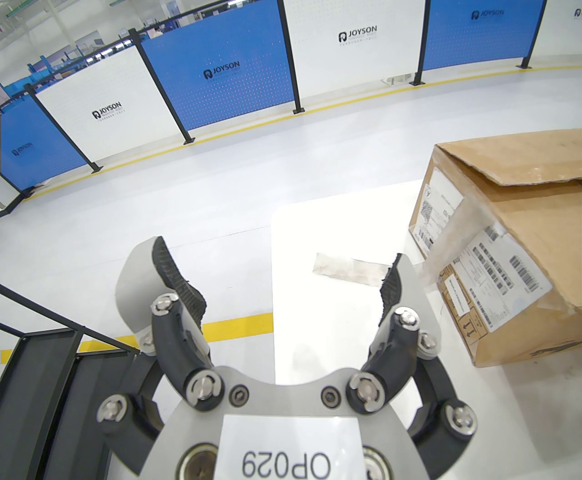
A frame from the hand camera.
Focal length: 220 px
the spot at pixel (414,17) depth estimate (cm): 201
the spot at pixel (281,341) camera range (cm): 31
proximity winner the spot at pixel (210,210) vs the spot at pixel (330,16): spot at pixel (210,210)
